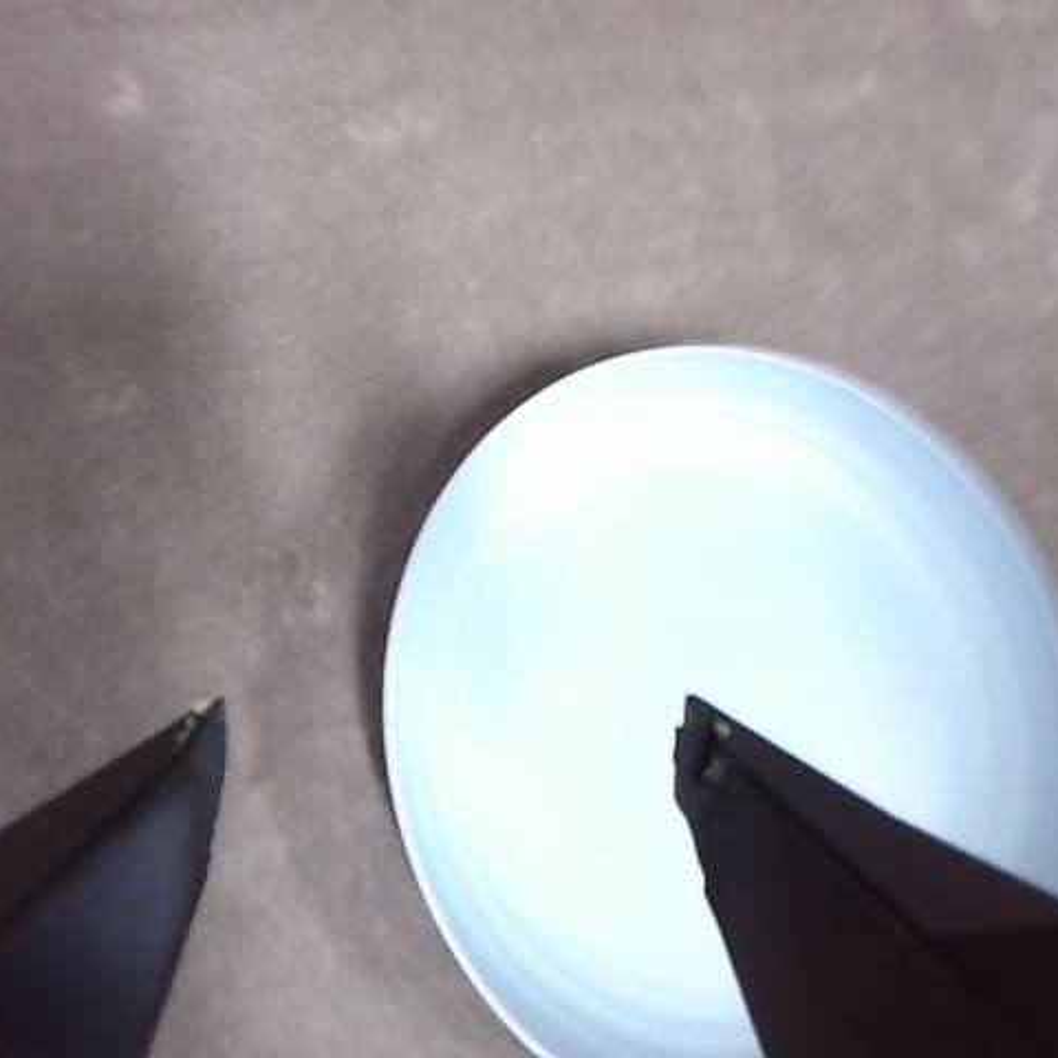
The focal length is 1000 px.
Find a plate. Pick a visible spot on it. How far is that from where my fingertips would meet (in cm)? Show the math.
Where the fingertips would meet: pixel (452, 732), depth ≈ 13.3 cm
Plate: pixel (732, 527), depth ≈ 29.4 cm
Forward = object depth − fingertip depth = 29.4 − 13.3 = 16.1 cm
Right of the fingertips ≈ 8.2 cm
Down from the fingertips ≈ -2.8 cm
Total distance = √(forward² + right² + down²) = √(16.1² + 8.2² + (-2.8)²) = 18.3 cm
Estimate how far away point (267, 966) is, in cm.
24.1
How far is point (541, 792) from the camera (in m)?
0.26
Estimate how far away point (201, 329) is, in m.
0.28
